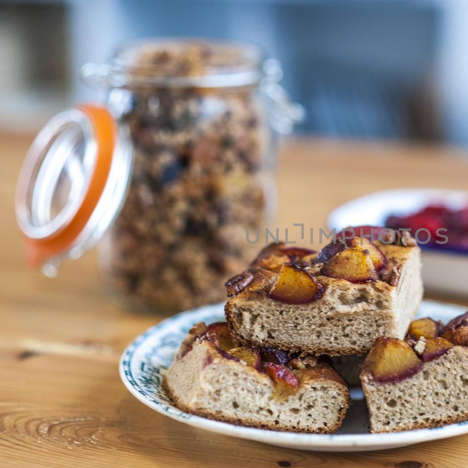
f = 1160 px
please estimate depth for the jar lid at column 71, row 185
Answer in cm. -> 72.2
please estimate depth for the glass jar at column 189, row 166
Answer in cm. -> 67.1
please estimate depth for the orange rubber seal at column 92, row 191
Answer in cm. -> 65.5
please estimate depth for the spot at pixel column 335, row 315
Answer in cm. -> 55.2
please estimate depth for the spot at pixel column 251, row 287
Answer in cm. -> 56.0
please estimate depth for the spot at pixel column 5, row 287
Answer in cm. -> 75.1
